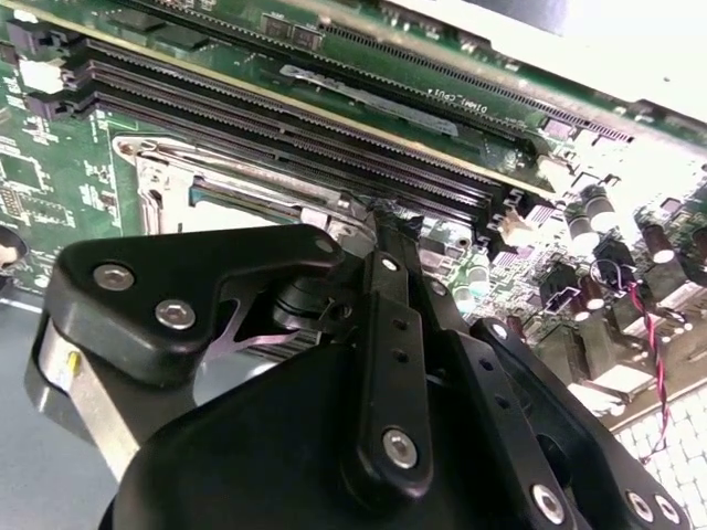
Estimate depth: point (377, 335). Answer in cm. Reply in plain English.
8.4 centimeters from the camera.
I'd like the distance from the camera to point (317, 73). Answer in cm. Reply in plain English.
Close to 12.0 centimeters.
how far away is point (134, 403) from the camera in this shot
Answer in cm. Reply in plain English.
I'd say 6.7 centimeters.
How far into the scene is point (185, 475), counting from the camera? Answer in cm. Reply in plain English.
It's 5.3 centimeters away.
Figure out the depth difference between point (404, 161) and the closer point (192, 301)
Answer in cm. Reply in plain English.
6.4 centimeters behind.
